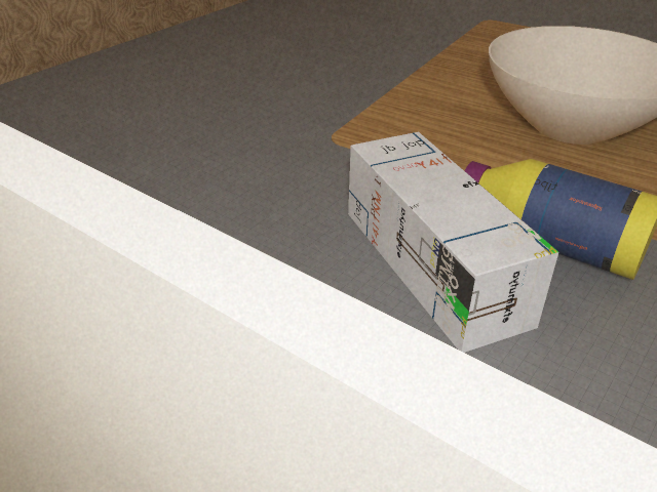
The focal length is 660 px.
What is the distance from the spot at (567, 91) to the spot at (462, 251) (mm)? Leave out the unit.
368
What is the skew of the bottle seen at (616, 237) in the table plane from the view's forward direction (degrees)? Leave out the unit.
56
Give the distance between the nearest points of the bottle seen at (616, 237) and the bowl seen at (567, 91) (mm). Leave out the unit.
83
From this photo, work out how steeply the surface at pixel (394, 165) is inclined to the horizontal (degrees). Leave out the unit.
0
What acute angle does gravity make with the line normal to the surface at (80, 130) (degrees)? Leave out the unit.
0
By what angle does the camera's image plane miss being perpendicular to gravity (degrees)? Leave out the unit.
53
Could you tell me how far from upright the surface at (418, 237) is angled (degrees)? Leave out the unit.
0
